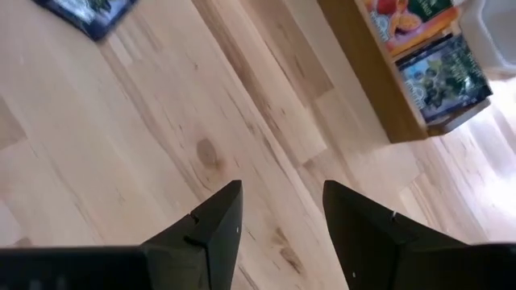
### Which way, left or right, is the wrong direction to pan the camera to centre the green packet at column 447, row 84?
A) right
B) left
B

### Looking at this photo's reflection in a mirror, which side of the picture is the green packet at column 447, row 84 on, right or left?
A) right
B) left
B

